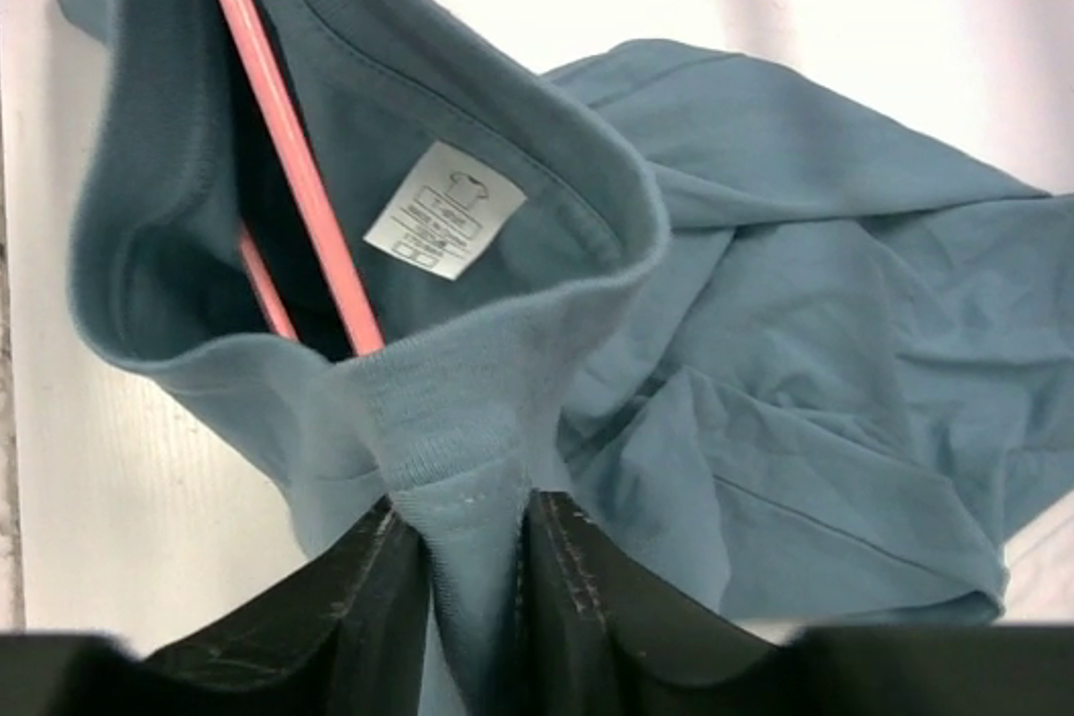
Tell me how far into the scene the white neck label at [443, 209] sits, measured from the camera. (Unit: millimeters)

182 mm

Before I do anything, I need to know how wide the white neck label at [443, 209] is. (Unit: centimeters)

2.4 cm

